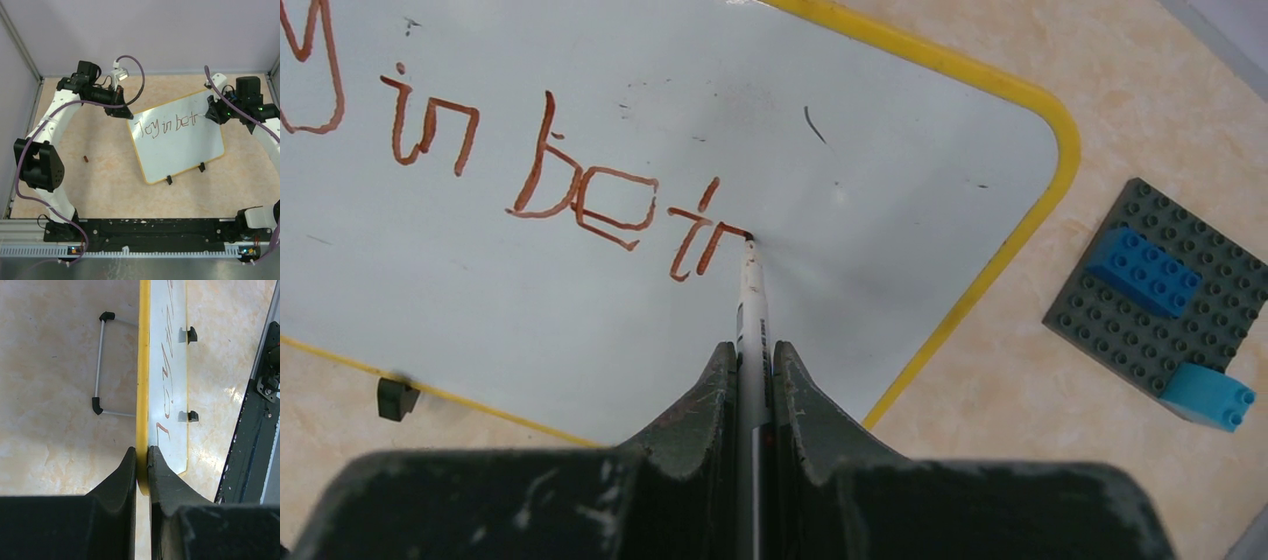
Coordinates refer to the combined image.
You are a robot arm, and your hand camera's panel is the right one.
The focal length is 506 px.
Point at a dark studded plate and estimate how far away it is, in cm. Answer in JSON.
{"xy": [1121, 332], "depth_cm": 35.6}
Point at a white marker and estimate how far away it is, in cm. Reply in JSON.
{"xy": [752, 293], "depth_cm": 16.0}
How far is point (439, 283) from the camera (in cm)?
24.1
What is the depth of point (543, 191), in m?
0.191
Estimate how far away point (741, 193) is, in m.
0.173
